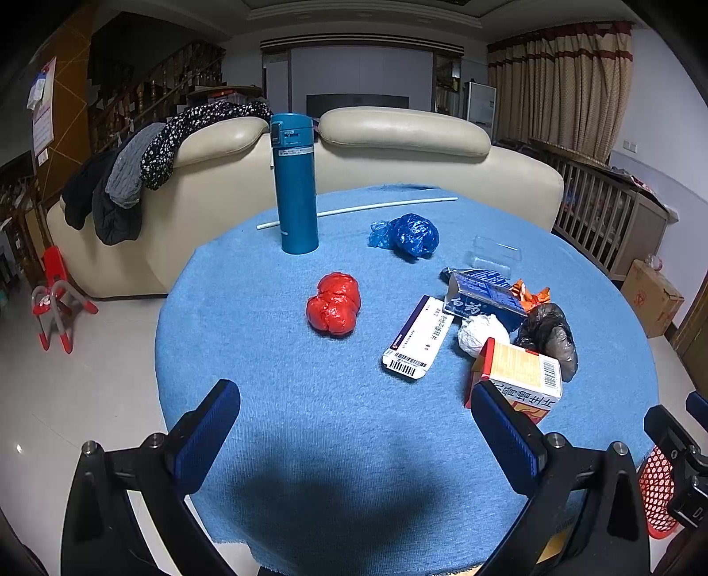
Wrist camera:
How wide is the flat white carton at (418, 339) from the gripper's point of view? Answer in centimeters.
4.7 centimeters.
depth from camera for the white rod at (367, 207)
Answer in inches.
25.6 inches.
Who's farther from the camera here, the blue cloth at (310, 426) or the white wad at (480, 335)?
The white wad.
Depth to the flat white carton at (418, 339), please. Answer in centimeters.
28.1 centimeters.
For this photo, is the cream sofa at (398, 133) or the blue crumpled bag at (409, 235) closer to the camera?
The blue crumpled bag.
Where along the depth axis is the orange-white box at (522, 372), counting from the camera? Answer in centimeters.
19.8 centimeters.
